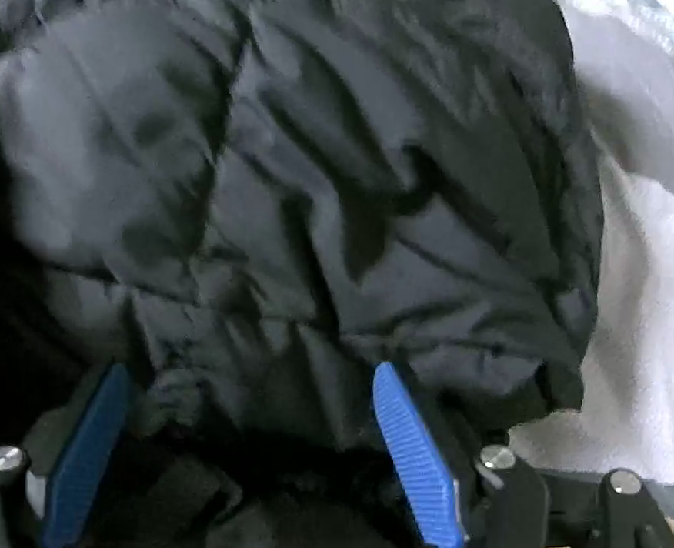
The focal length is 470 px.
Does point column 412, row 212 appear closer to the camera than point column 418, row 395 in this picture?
No.

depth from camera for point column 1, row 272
4.7 in.

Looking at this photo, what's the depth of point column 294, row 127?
5.3 in.

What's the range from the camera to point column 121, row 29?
5.2 in.

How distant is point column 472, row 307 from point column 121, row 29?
5.7 in.

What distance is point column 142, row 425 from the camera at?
4.9 in.

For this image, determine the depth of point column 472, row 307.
5.2 in.

